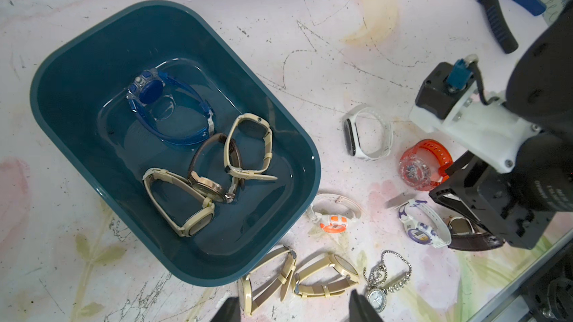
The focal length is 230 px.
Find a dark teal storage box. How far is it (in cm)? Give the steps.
Pixel: (80, 71)
Endpoints: (84, 32), (275, 243)
Apparent size = √((275 - 84)² + (243 - 32)²) = 285 px
Real size ≈ 24.6 cm
Distance from the camera = focal length · real size / apparent size = 230 · 24.6 / 285 = 19.9 cm
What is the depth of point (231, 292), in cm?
24.9
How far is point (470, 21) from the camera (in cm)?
37.9
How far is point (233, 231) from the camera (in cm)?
25.5
